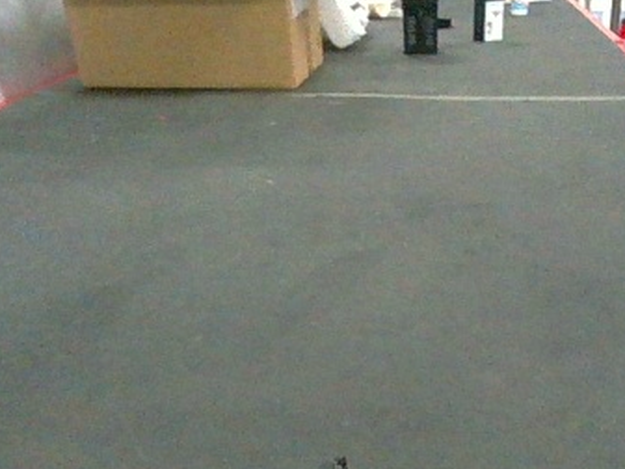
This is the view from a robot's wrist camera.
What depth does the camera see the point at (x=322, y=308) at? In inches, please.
27.3 inches
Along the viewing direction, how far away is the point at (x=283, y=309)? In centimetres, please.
69.5 centimetres
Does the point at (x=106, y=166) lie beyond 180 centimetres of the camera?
No
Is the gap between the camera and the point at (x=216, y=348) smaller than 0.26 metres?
No
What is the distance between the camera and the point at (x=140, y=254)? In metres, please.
0.835 metres
